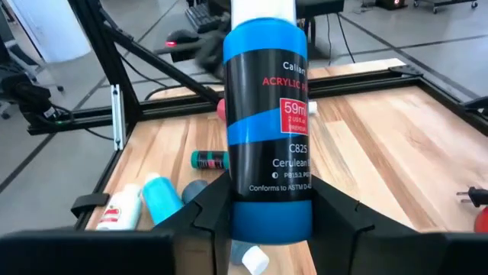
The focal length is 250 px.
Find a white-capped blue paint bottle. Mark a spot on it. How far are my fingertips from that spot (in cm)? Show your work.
Where the fingertips would meet: at (267, 181), depth ≈ 10.9 cm
White-capped blue paint bottle: at (264, 43), depth ≈ 8.5 cm
Ahead = object depth - fingertip depth = 8.5 - 10.9 = -2.4 cm
Right of the fingertips ≈ -0.3 cm
Down from the fingertips ≈ -5.2 cm
Distance = sqrt(ahead^2 + right^2 + down^2) = sqrt((-2.4)^2 + (-0.3)^2 + (-5.2)^2) = 5.7 cm
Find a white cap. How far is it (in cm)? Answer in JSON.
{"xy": [255, 258], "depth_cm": 29.6}
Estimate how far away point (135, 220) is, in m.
0.373
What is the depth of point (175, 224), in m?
0.060
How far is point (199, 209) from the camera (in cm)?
6.8
